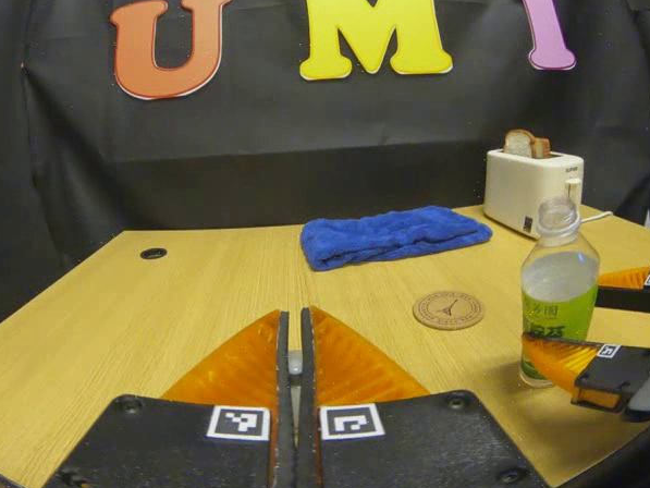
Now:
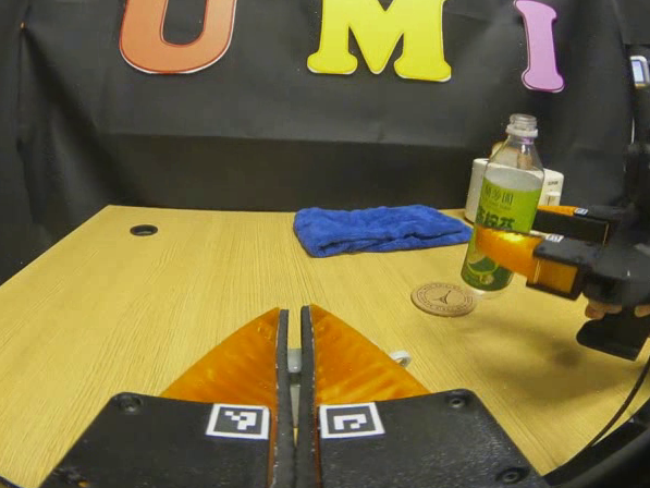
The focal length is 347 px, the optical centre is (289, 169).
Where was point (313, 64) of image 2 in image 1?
[306, 72]
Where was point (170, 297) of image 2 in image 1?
[169, 319]
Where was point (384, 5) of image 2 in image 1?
[372, 2]
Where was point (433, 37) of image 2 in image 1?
[428, 28]
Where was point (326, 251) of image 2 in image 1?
[328, 264]
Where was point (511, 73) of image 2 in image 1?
[516, 55]
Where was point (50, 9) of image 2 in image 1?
[46, 46]
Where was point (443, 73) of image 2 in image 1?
[444, 64]
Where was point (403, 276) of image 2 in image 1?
[409, 285]
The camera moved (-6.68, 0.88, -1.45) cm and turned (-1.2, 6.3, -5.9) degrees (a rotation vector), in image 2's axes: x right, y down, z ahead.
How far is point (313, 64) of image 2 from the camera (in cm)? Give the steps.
In image 1: (306, 72)
Lens distortion: too large to triangulate
Depth by eye ~ 70.3 cm
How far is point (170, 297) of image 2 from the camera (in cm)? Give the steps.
In image 1: (169, 319)
Lens distortion: too large to triangulate
Depth by eye ~ 37.8 cm
